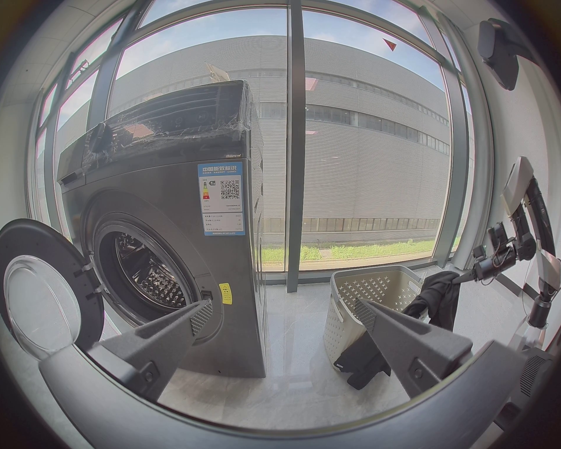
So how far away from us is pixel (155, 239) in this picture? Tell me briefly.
0.238 meters from the camera.

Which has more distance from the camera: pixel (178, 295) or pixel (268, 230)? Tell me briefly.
Pixel (268, 230), by depth.

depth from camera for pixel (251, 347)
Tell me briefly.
Close to 0.335 meters.

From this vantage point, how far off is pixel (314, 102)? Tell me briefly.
About 0.660 meters from the camera.

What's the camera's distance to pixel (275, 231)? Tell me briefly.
0.913 meters from the camera.

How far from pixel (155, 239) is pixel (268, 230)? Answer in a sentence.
That's roughly 0.692 meters.

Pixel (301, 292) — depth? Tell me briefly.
Roughly 0.929 meters.

